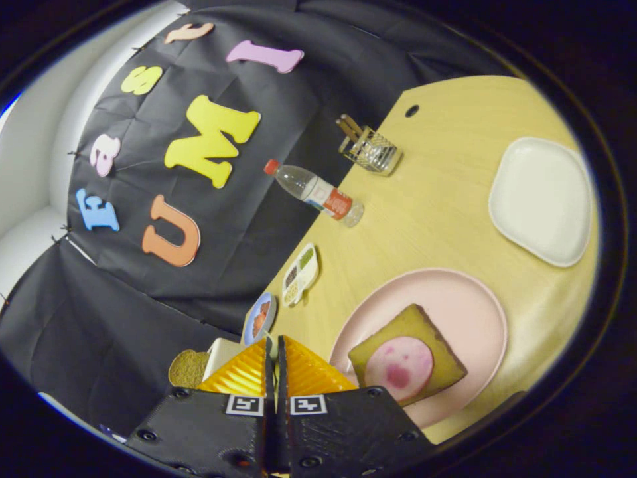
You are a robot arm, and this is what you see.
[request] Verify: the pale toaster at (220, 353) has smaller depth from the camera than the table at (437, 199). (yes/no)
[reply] Yes.
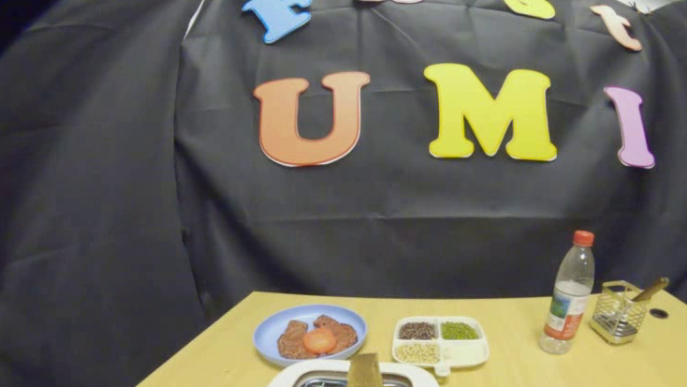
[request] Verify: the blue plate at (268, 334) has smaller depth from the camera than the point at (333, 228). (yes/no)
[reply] Yes.
